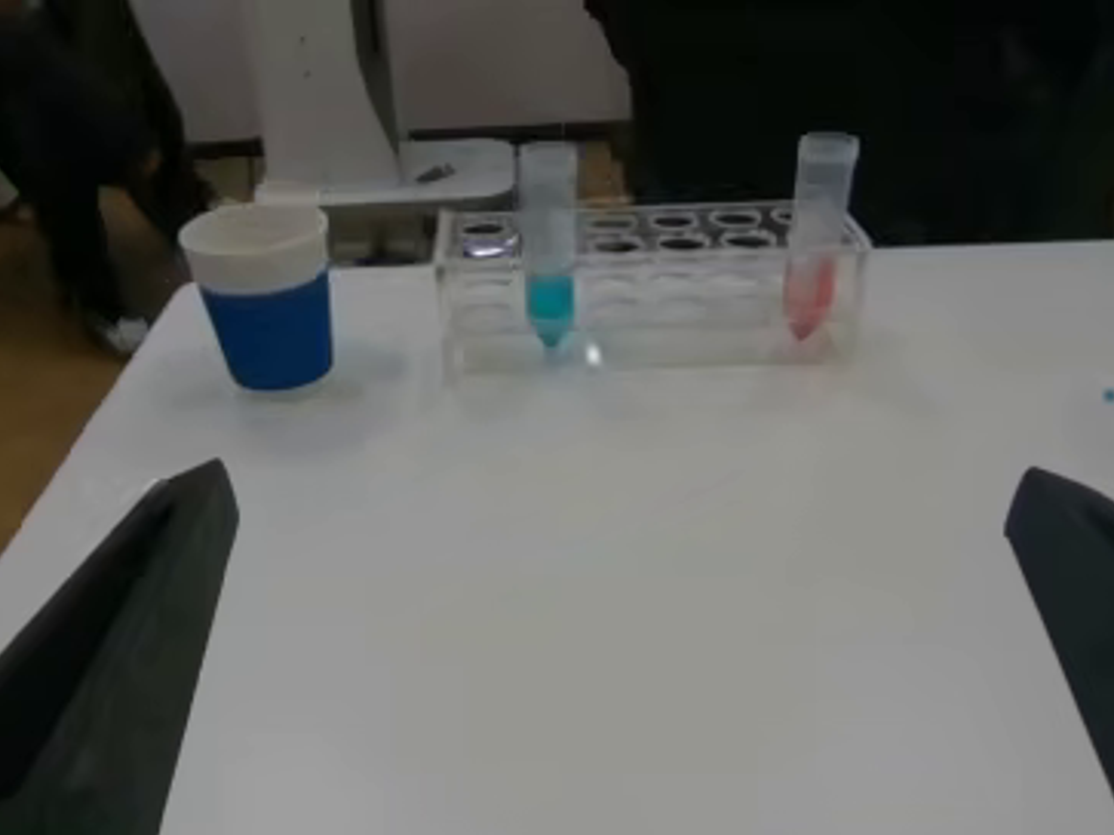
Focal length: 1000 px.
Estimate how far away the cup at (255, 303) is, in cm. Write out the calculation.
Actual span ≈ 10.2 cm
Endpoints: (252, 205), (259, 386)
Span in the image = √((259 − 252)² + (386 − 205)²) = 181 px
Distance = focal length × actual span ÷ span in the image = 1000 × 10.2 ÷ 181 = 56.4 cm
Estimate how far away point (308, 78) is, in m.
1.983
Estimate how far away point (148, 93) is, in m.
2.323
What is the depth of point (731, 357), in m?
0.574
